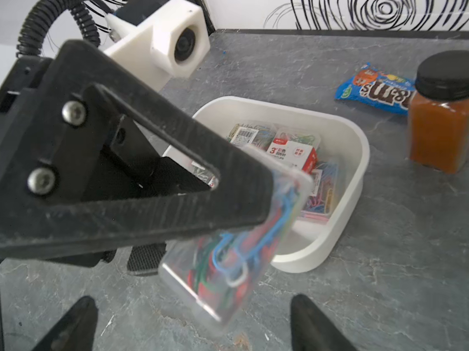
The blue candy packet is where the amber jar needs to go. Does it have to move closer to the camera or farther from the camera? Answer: farther
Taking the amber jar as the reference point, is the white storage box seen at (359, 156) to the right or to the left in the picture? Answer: left
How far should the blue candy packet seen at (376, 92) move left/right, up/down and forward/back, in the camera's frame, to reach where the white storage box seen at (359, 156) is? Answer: left 6.3 centimetres, down 7.2 centimetres, back 6.9 centimetres
